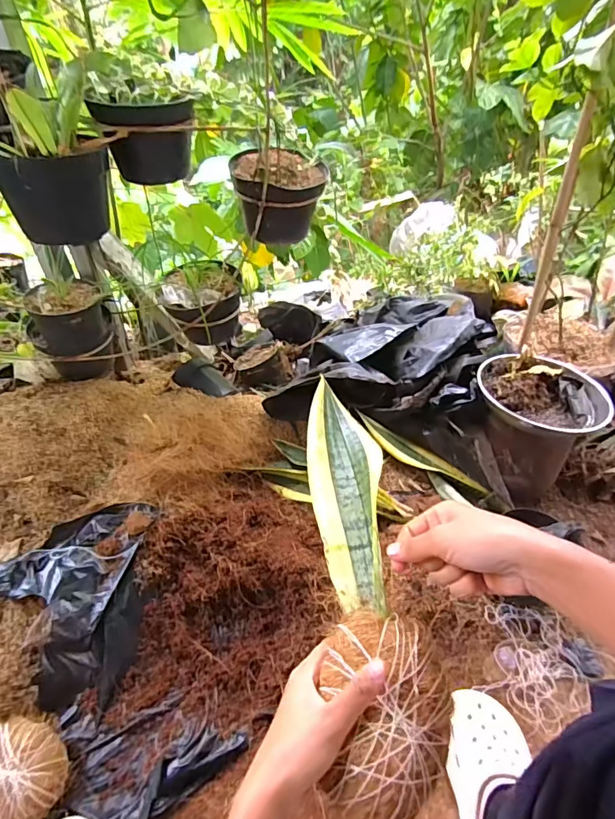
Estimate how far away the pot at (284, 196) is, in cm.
87.2
